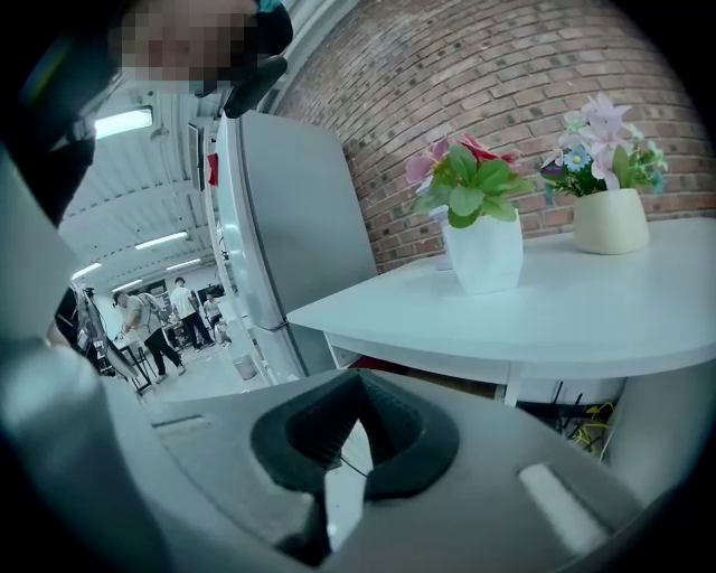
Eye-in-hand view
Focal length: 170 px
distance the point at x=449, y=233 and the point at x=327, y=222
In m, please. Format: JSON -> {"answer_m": 0.583}
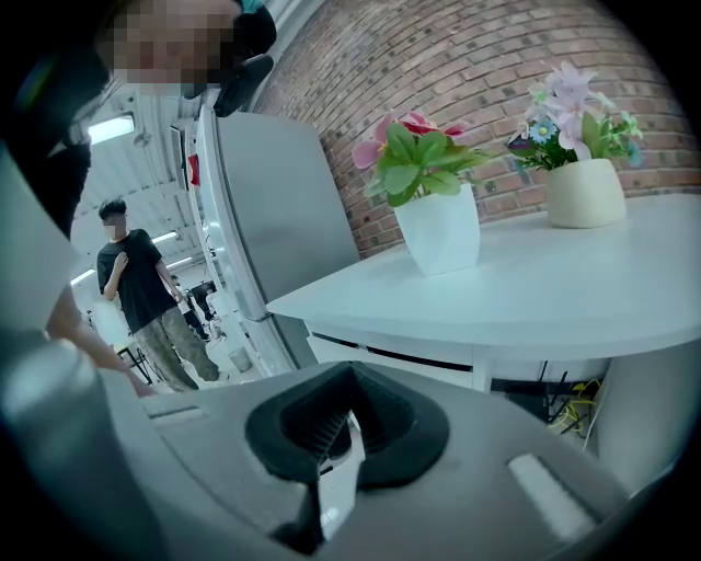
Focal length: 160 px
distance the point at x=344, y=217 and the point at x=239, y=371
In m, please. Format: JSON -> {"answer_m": 2.012}
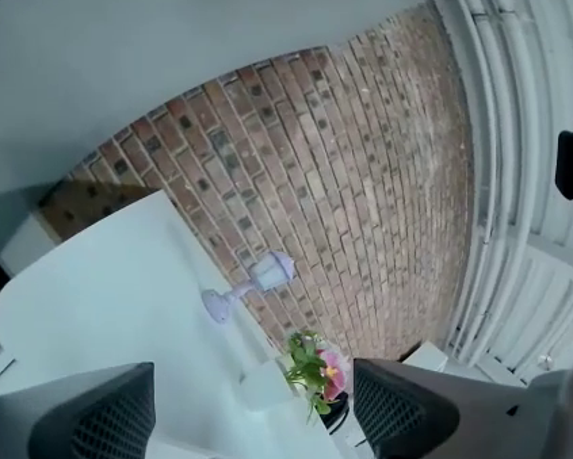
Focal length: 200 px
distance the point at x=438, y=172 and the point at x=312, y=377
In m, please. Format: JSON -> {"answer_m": 1.289}
